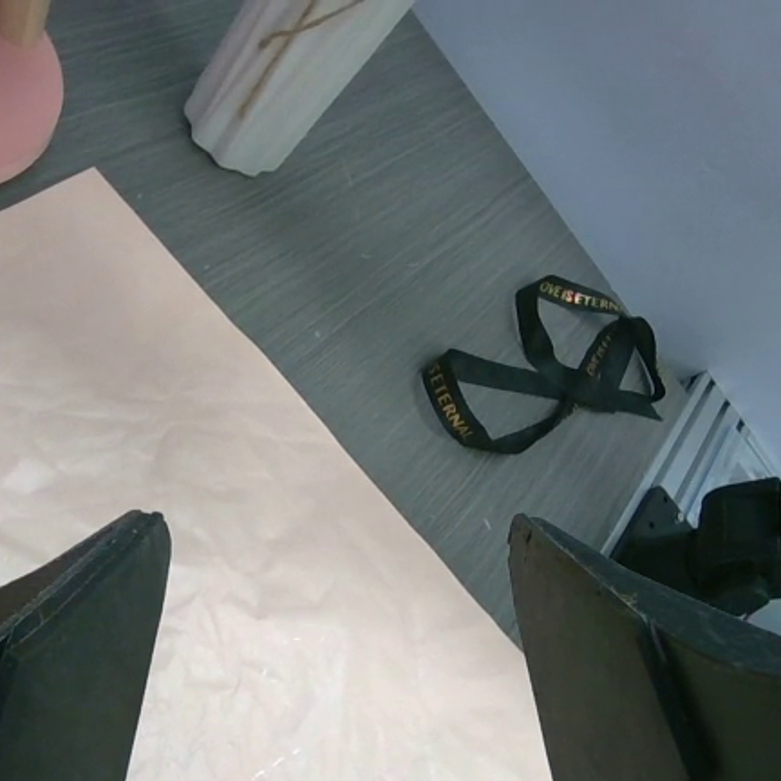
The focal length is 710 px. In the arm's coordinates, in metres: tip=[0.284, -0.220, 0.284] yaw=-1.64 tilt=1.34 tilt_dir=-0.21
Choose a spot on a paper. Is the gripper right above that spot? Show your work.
Paper: pixel (22, 380)
Going straight down, the gripper lands at: (71, 659)
Offset right in the picture ~ -0.049 m
Offset up in the picture ~ 0.145 m
Picture right, in the arm's axes = (cos(yaw), sin(yaw)) = (cos(-1.64), sin(-1.64)) = (-0.069, -0.998)
Picture up, in the arm's axes = (-sin(yaw), cos(yaw)) = (0.998, -0.069)
Move = offset right * picture right + offset up * picture up = -0.049 * (-0.069, -0.998) + 0.145 * (0.998, -0.069) = (0.148, 0.039) m
Target = tip + move = (0.284, -0.220) + (0.148, 0.039) = (0.432, -0.181) m
Distance to move = sqrt(0.148**2 + 0.039**2) = 0.153 m
Lined up (within 0.02 m)? 0.153 >= 0.02, so no
